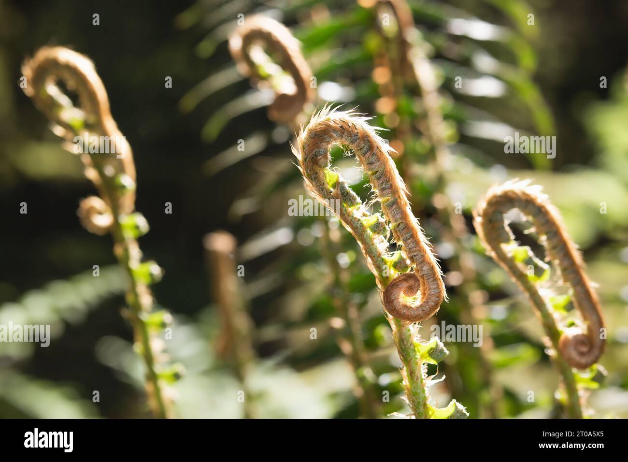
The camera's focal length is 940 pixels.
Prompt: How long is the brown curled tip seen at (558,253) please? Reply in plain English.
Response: Roughly 80 mm.

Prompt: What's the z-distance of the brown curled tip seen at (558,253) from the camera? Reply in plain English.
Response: It's 377 mm away.

